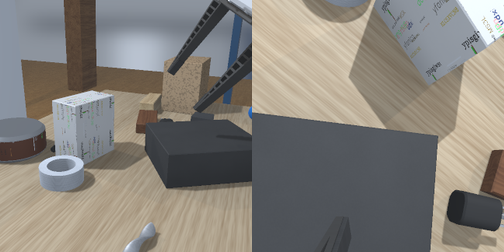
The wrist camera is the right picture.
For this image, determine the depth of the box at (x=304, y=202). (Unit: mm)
approx. 152 mm
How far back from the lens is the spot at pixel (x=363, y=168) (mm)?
approx. 160 mm
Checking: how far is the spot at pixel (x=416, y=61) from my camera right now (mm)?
approx. 213 mm
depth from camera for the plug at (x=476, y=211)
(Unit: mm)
approx. 188 mm
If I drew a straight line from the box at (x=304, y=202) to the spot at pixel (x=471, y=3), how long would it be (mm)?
approx. 131 mm
